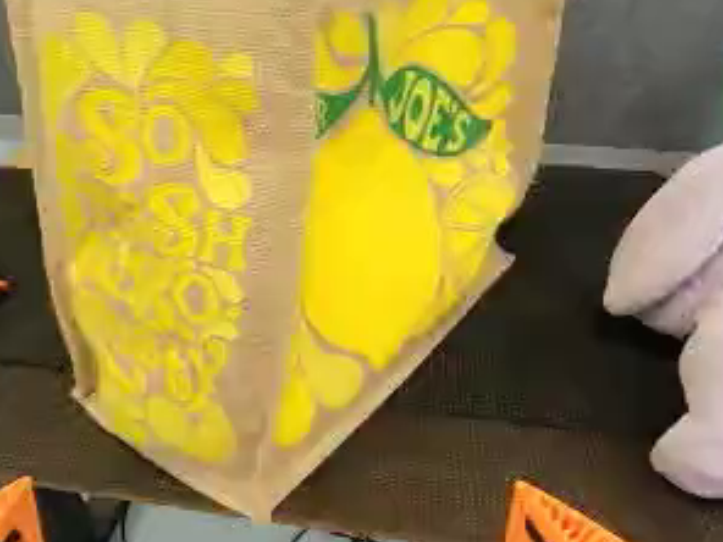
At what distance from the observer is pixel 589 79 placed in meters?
0.92

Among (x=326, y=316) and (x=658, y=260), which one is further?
(x=658, y=260)

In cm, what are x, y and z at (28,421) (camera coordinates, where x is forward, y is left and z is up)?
(43.5, 27.5, -12.1)

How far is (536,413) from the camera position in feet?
1.60

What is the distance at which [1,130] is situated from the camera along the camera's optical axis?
101.0 centimetres

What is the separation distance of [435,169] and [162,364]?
0.985 ft

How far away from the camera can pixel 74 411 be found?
449mm

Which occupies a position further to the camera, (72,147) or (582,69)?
(582,69)

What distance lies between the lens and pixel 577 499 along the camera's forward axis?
0.42 metres

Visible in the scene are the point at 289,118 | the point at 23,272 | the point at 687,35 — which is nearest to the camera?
the point at 289,118

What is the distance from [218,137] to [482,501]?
29.8 centimetres

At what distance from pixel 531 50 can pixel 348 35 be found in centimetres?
22.3

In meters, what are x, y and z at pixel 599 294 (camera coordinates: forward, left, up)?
(0.644, -0.240, -0.029)

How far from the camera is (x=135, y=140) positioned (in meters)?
0.33

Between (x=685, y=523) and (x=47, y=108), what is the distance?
48.7 cm

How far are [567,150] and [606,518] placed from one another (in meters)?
0.66

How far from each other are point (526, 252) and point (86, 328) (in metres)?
0.51

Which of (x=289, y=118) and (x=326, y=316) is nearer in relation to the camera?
(x=289, y=118)

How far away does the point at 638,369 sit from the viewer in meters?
0.54

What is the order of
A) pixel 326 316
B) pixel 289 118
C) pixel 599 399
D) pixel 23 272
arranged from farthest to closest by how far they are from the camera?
pixel 23 272, pixel 599 399, pixel 326 316, pixel 289 118

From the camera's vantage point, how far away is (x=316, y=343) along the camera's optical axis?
0.43 metres

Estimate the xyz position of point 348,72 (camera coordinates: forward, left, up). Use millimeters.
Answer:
(447, 12, 138)

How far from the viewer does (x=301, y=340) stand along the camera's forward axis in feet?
1.38
